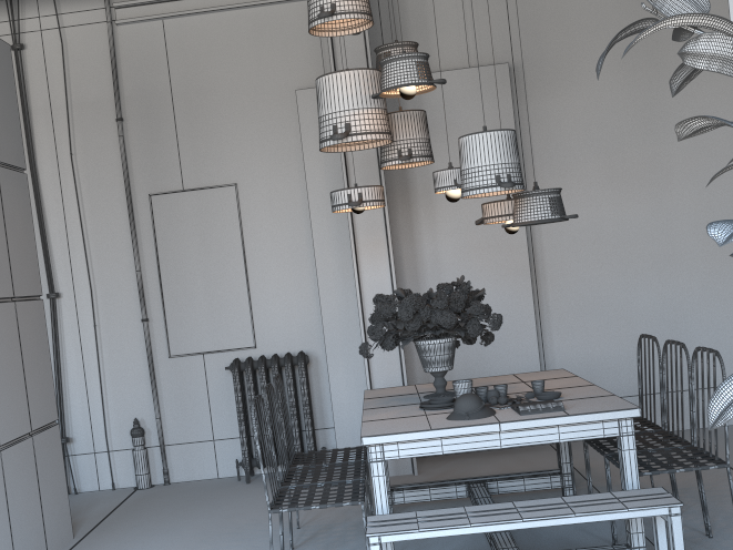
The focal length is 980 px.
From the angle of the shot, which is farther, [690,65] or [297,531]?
[297,531]

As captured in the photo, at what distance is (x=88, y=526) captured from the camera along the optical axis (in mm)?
6652

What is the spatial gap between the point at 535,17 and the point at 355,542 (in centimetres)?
445

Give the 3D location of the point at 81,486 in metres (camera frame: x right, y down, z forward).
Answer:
(-2.35, 1.74, 7.92)

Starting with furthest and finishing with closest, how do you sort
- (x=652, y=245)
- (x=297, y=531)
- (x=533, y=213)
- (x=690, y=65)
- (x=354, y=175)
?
(x=652, y=245) → (x=354, y=175) → (x=297, y=531) → (x=533, y=213) → (x=690, y=65)

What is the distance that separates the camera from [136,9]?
25.9ft

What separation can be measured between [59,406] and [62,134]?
2.20 m

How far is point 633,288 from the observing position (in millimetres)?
7879

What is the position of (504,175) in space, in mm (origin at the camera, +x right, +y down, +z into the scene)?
(648, -467, 4726)

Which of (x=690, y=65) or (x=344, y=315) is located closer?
(x=690, y=65)

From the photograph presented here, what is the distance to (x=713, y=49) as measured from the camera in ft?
6.40

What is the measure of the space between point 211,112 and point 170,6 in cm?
90

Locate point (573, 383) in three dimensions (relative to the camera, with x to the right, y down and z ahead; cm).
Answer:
(113, 59, 541)

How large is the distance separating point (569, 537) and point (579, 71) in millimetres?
4029

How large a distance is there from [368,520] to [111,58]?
5071 mm

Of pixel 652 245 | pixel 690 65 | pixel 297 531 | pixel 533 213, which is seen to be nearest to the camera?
pixel 690 65

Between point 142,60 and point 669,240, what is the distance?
4413 millimetres

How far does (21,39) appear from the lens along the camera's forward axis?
26.0 feet

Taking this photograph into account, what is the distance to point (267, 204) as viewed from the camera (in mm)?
7897

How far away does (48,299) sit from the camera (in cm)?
791

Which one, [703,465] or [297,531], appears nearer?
[703,465]

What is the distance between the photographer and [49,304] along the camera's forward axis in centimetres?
791

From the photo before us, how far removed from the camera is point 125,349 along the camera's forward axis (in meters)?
7.91
